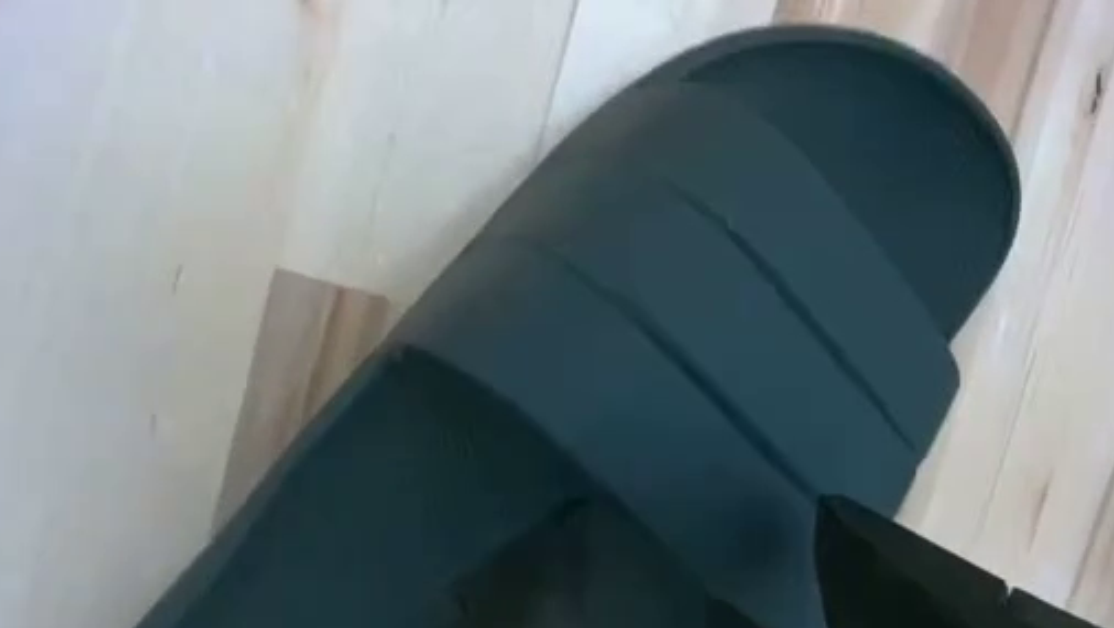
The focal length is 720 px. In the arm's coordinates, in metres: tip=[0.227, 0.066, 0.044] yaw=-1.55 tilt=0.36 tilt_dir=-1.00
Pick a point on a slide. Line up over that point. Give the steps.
Slide: at (657, 419)
Going straight down, the gripper lands at: (701, 517)
Gap right in the picture ≈ -0.007 m
Gap up in the picture ≈ 0.015 m
Picture right, in the arm's axes = (cos(yaw), sin(yaw)) = (cos(-1.55), sin(-1.55)) = (0.021, -1.000)
Picture up, in the arm's axes = (-sin(yaw), cos(yaw)) = (1.000, 0.021)
Move = gap right × picture right + gap up × picture up = -0.007 × (0.021, -1.000) + 0.015 × (1.000, 0.021) = (0.015, 0.007) m
Target = tip + move = (0.227, 0.066) + (0.015, 0.007) = (0.242, 0.073) m
Distance to move = √(0.015² + 0.007²) = 0.017 m
Lined up to begin with (within 0.02 m)? 0.017 < 0.02, so yes
